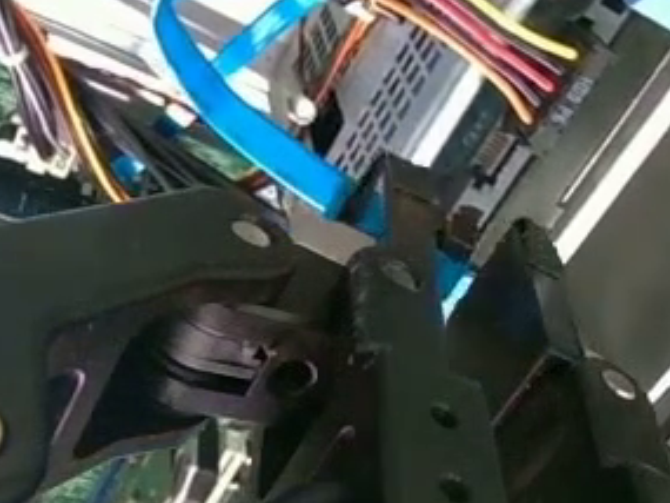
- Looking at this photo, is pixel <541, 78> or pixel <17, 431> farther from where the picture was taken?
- I think pixel <541, 78>.
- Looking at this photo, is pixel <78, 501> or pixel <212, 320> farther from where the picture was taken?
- I think pixel <78, 501>.
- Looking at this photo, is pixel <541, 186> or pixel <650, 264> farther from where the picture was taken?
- I think pixel <650, 264>.
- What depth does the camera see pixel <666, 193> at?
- Approximately 26.9 cm.
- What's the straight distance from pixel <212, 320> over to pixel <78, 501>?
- Looks like 34.8 cm.
